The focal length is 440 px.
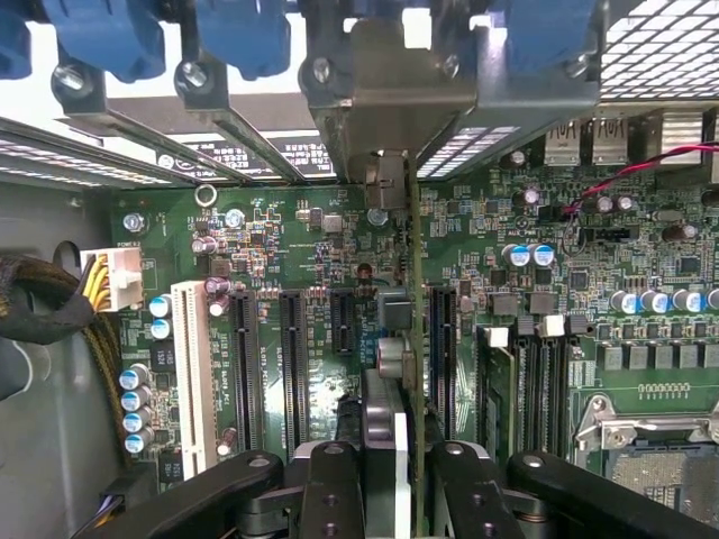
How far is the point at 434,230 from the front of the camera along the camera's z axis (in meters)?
0.18

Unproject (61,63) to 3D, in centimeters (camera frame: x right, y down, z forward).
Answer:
(-4.7, -3.4, 7.0)

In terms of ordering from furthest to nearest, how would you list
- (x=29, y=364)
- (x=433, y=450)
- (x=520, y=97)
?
1. (x=29, y=364)
2. (x=433, y=450)
3. (x=520, y=97)

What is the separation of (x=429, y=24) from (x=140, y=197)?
14.9cm

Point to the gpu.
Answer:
(413, 336)

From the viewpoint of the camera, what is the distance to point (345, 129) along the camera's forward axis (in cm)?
9.1

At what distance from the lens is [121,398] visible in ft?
0.60

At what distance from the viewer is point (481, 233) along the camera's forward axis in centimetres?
18.1

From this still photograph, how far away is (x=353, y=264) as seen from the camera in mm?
182

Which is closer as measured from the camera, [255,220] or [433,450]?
[433,450]

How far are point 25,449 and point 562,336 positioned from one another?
0.639ft

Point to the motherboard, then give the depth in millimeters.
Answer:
(314, 240), 181 millimeters

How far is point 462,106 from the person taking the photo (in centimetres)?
7.4

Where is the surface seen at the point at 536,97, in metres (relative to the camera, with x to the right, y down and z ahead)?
(0.029, -0.029, 0.071)

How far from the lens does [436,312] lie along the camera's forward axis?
0.584 feet

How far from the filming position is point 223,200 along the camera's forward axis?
180mm

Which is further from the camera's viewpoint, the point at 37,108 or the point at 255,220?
the point at 255,220

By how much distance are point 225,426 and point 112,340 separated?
0.06m
